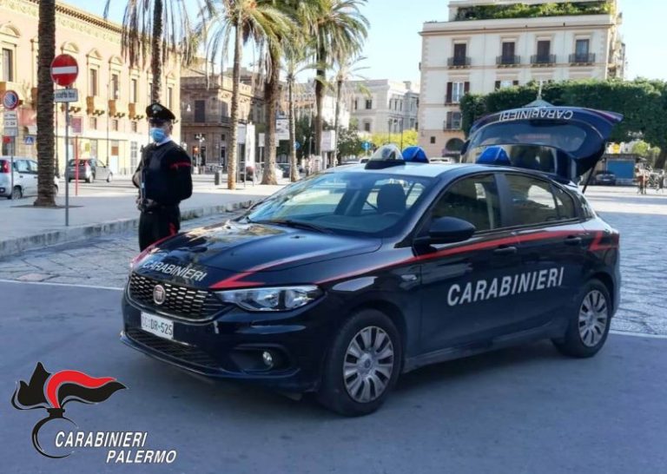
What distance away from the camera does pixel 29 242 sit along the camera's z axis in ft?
36.3

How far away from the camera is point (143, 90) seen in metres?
57.4

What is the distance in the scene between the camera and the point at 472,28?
69125mm

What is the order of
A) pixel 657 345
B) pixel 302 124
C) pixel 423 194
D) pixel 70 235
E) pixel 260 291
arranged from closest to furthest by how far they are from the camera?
pixel 260 291 < pixel 423 194 < pixel 657 345 < pixel 70 235 < pixel 302 124

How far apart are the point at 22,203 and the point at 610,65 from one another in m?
64.7

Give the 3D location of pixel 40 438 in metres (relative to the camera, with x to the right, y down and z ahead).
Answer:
(-1.56, 1.07, 3.78)

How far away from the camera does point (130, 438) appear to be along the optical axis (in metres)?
3.79

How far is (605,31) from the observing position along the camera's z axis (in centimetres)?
6506

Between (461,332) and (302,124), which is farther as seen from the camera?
(302,124)

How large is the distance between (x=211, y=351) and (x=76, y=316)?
3.09m

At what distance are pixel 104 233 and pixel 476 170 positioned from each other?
9616mm

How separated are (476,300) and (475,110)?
2328 inches

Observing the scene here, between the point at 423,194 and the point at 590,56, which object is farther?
the point at 590,56

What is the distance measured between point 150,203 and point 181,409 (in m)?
2.79

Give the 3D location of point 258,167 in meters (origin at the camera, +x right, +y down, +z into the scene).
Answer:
(-4.88, -4.54, 46.28)

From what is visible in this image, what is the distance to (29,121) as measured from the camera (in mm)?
43844

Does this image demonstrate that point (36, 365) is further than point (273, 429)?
Yes

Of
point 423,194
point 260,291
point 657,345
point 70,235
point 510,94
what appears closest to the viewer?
point 260,291

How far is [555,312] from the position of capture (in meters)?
5.55

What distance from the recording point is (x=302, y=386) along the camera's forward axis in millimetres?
4020

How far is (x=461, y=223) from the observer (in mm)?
4586

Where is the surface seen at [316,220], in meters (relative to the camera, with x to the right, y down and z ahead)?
(-0.12, -0.12, 4.95)

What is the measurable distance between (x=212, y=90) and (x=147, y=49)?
55.4m
